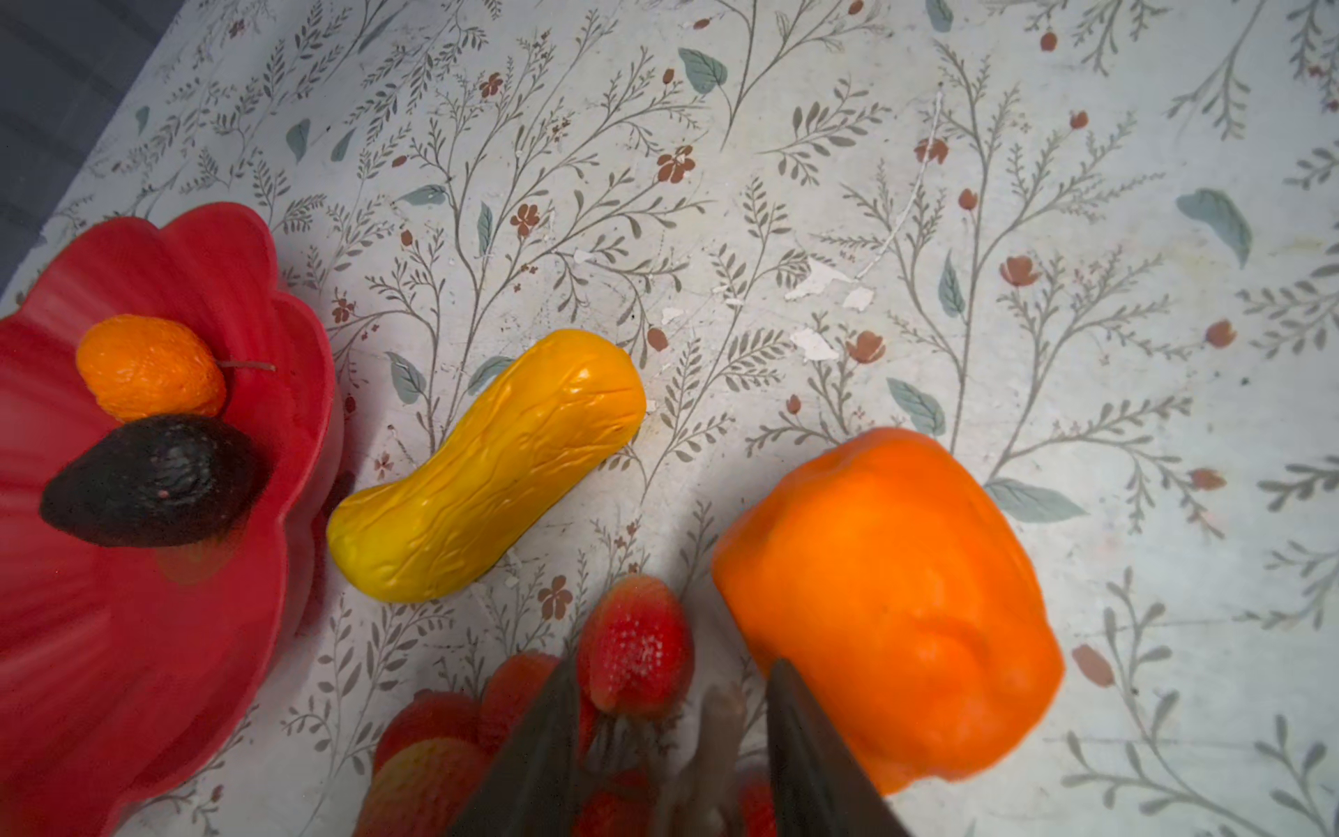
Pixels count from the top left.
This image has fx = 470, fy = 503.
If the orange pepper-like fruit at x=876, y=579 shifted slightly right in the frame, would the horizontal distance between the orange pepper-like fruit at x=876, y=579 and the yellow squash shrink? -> no
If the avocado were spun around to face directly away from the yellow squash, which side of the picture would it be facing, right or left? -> left
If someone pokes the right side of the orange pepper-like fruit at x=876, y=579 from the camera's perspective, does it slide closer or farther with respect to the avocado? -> closer
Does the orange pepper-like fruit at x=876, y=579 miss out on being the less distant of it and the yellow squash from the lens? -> no
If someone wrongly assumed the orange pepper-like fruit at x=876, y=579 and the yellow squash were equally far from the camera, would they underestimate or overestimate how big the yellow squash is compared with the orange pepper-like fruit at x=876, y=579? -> underestimate
